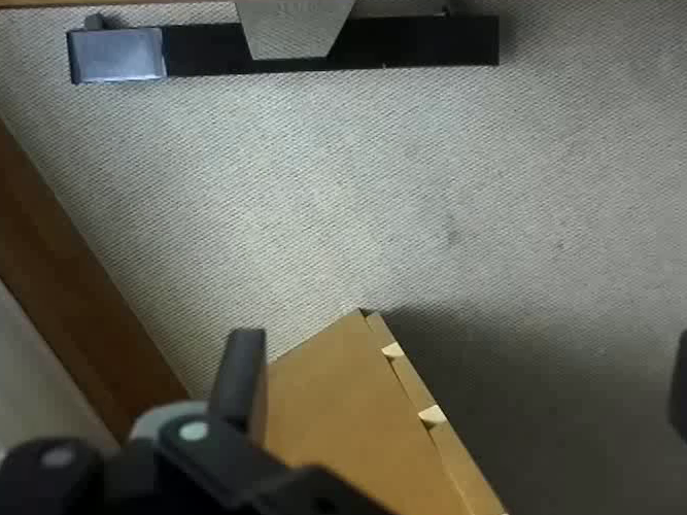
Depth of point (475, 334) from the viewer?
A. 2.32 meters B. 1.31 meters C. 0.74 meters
B

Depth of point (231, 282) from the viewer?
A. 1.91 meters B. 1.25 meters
B

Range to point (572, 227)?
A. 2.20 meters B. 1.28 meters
B

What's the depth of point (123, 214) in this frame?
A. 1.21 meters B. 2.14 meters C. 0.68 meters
A

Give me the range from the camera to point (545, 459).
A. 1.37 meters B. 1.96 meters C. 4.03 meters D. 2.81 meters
A

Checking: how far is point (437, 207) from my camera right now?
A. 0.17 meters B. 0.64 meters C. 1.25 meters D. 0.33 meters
C

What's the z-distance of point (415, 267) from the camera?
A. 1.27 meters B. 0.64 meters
A

